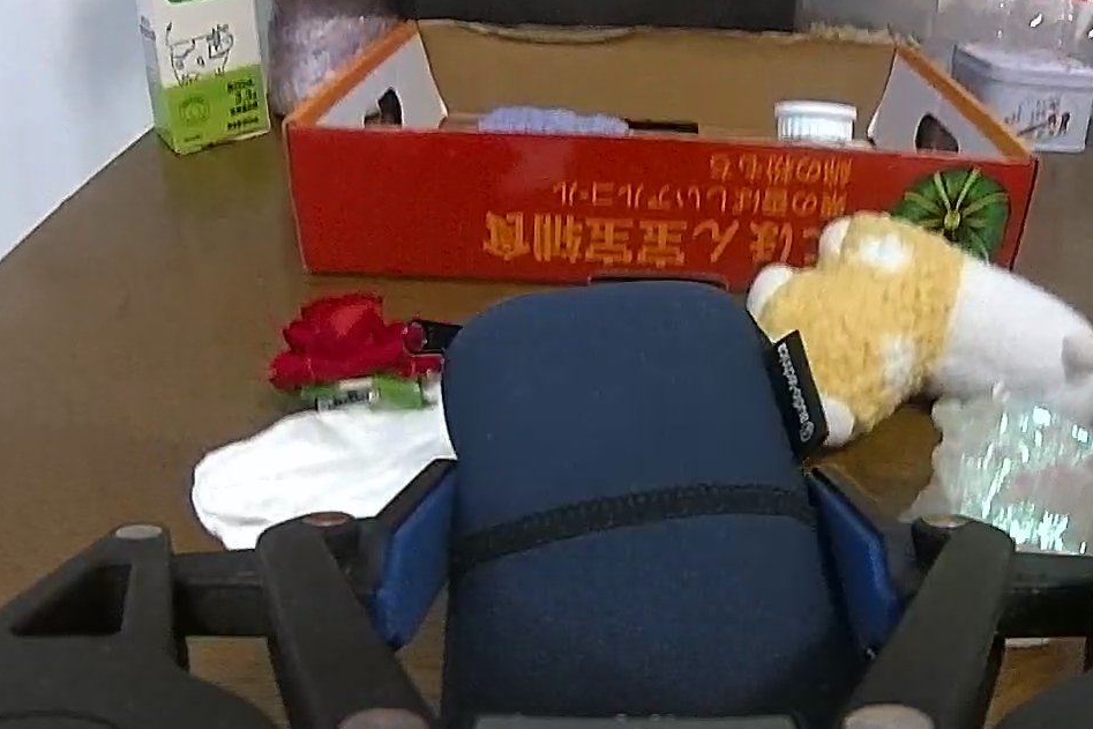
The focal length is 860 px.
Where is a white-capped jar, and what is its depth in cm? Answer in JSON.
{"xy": [814, 119], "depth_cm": 40.2}
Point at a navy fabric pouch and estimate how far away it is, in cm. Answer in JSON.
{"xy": [627, 469], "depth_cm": 13.3}
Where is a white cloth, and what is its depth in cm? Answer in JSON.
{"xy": [309, 475], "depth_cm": 23.8}
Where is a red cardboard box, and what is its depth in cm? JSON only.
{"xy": [644, 221], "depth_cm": 35.7}
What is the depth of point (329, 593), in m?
0.08
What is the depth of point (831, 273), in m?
0.28
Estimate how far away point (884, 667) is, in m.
0.07
